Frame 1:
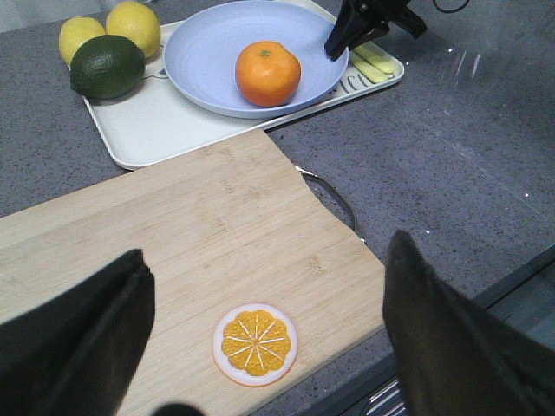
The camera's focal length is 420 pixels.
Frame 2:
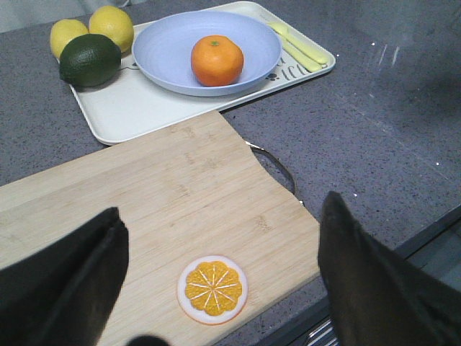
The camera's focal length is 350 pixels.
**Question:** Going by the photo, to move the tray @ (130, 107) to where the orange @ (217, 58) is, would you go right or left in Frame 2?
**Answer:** Right

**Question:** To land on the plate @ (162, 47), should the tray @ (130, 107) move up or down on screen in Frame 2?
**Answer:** Up

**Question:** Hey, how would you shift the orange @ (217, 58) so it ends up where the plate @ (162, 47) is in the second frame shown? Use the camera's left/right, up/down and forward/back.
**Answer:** Left 0.095 m, up 0.050 m, forward 0.118 m

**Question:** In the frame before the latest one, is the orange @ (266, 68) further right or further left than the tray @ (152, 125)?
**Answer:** Right

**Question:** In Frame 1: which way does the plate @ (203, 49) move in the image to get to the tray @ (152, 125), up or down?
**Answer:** Down

